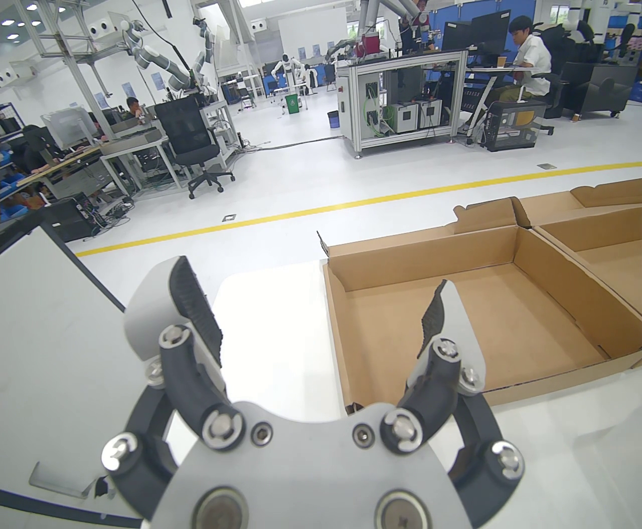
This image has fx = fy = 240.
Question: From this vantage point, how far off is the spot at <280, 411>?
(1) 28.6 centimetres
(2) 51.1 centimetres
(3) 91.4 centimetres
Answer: 1

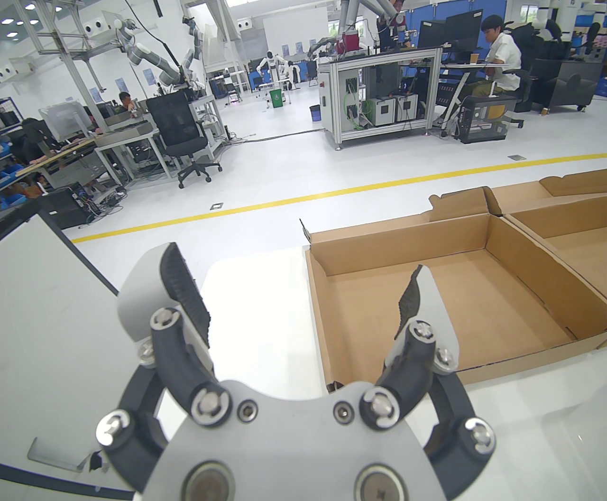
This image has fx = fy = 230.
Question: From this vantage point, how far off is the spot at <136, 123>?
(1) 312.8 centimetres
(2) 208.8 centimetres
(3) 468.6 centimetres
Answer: 1

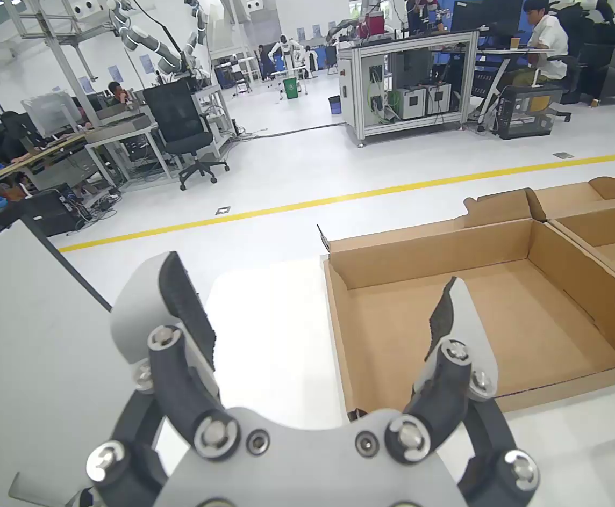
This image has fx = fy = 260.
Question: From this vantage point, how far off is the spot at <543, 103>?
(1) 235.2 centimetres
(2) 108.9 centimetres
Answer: 1

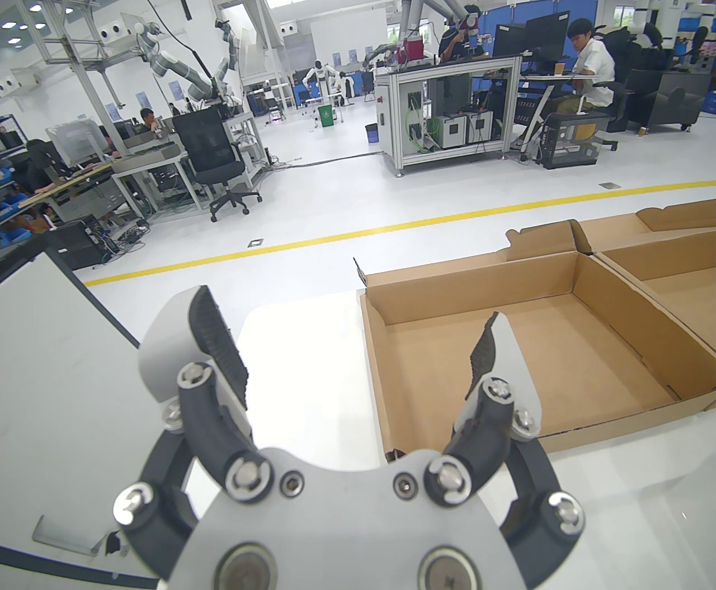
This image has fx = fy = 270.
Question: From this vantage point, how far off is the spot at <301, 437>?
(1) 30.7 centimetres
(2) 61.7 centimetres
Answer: 1

